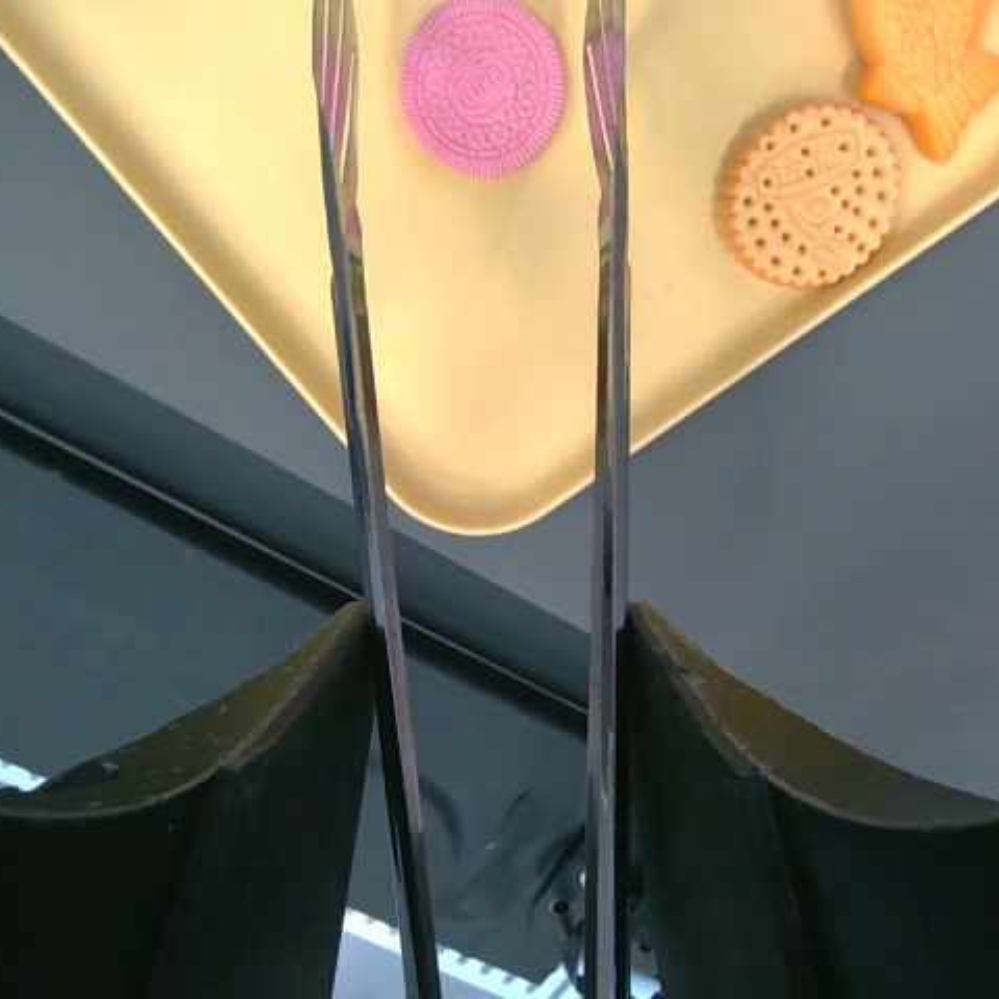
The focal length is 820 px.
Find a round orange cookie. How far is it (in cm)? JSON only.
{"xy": [806, 188], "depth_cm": 22.0}
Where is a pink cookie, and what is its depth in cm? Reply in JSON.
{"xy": [483, 67], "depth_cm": 21.5}
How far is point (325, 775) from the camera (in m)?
0.100
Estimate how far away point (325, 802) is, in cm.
10.0
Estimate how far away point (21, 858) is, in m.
0.043
